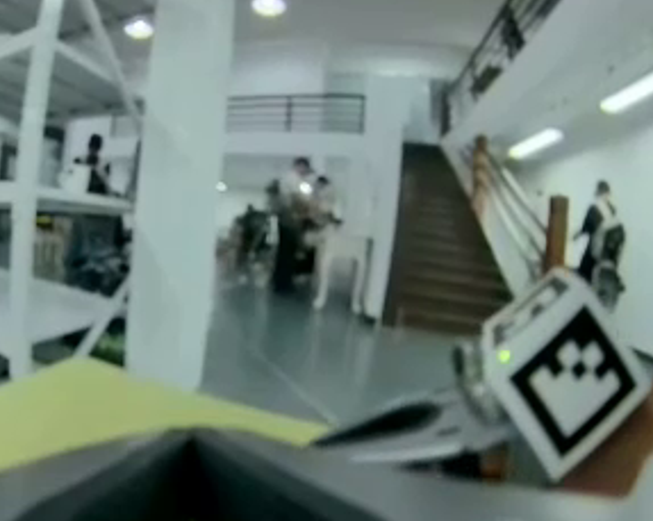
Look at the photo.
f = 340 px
Quick one: depth of the surface at column 98, row 98 in meters?
1.03

Quick one: depth of the surface at column 85, row 265 in meters?
1.41

Quick one: depth of the surface at column 374, row 244 in meters?
3.08

Quick one: depth of the surface at column 267, row 78 in meters?
6.53

Quick one: depth of the surface at column 253, row 3 in meters?
5.53

